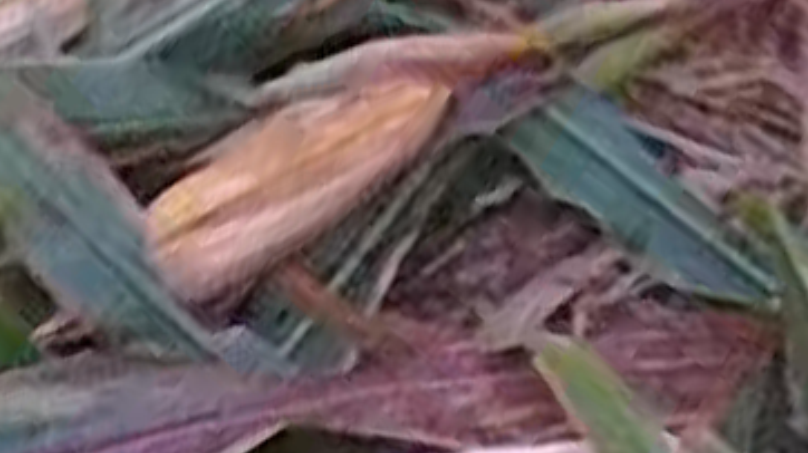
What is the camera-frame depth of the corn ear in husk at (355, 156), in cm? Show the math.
Opposite edges: (193, 305), (532, 28)
Actual size across the line of sight ≈ 20.9 cm
Size in the image = sqrt((532 - 193)^2 + (305 - 28)^2) = 438 px
Focal length ≈ 1650 px
Depth = focal length * actual size / size in the image = 1650 * 20.9 / 438 = 78.7 cm
